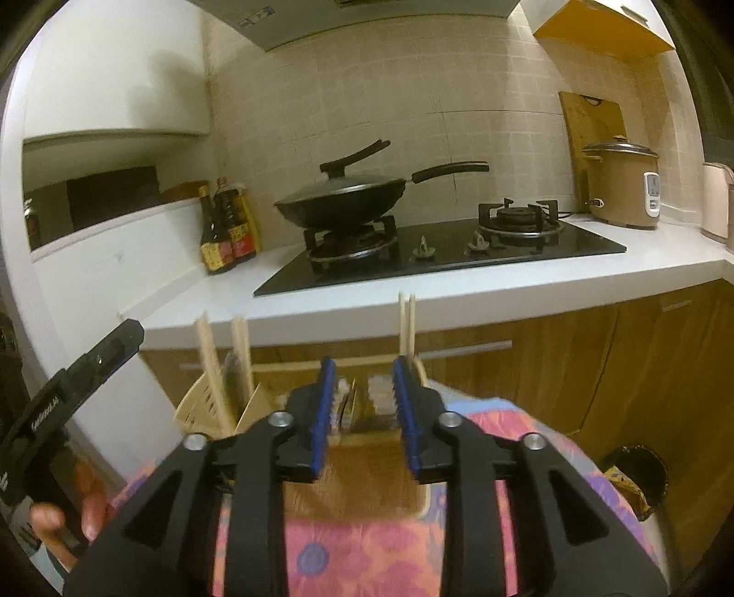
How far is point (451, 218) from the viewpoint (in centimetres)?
88.4

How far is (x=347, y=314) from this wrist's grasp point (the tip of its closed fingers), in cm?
25.5

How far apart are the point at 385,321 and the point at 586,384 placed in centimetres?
44.1

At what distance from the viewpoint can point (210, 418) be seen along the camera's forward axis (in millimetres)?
203

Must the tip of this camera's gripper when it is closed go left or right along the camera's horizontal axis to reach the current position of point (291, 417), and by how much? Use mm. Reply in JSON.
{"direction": "left", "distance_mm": 24}

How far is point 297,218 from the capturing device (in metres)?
0.591

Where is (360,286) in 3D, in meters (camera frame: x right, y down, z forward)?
(-0.009, -0.019, 0.442)

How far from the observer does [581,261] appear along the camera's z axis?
367mm

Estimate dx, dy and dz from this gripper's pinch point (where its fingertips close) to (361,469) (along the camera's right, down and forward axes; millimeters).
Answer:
(-4, 71, 25)

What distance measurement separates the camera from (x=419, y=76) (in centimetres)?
69.5

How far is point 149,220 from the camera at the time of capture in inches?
22.56

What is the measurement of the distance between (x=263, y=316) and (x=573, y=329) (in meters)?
0.495

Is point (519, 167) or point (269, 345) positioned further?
point (519, 167)

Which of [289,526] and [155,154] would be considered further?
[155,154]

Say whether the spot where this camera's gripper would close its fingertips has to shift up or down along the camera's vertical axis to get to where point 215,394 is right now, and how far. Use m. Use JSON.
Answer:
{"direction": "down", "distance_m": 0.046}

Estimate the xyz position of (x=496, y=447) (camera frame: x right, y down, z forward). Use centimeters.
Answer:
(3.6, 4.2, 6.4)

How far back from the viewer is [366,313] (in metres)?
0.378

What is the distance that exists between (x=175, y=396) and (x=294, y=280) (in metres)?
0.447

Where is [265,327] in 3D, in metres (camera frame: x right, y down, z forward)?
(-0.153, 0.044, 0.410)

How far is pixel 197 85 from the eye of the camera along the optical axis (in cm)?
68.0

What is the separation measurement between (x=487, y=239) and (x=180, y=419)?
23.04 inches

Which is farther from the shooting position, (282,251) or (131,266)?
(282,251)

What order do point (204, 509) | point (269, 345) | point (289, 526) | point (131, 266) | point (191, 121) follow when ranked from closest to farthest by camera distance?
1. point (204, 509)
2. point (289, 526)
3. point (269, 345)
4. point (131, 266)
5. point (191, 121)

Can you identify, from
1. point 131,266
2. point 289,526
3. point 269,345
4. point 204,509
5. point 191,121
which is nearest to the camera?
point 204,509

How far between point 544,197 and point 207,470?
1.077 meters

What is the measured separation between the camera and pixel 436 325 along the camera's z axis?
1.225ft

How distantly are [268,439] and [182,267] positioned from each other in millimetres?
827
